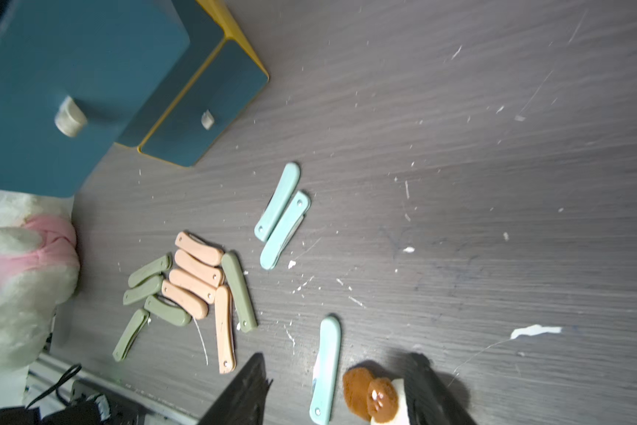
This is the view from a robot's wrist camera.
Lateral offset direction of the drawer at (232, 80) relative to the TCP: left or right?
Hmm, left.
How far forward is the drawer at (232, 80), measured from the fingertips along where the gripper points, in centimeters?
Around 29 centimeters forward.
